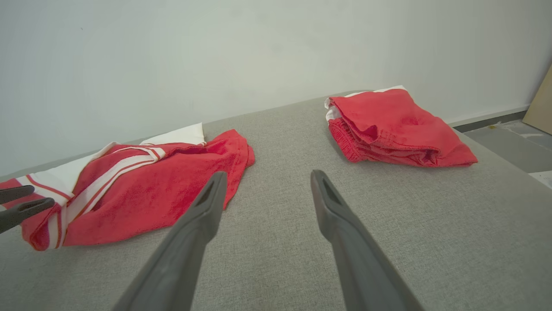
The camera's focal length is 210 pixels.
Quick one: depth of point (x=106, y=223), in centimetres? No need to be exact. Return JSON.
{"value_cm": 23}
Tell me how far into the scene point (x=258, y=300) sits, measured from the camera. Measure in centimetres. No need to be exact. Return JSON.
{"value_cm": 18}
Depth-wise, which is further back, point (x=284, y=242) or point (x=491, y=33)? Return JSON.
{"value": "point (x=491, y=33)"}
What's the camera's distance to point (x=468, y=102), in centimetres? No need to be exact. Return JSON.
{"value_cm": 74}
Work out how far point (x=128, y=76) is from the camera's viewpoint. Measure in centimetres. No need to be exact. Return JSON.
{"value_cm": 56}
